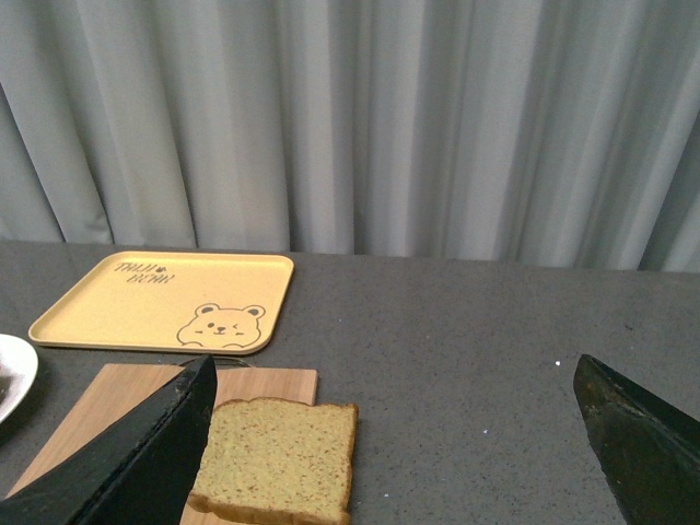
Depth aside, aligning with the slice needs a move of 69 mm left and 250 mm down.
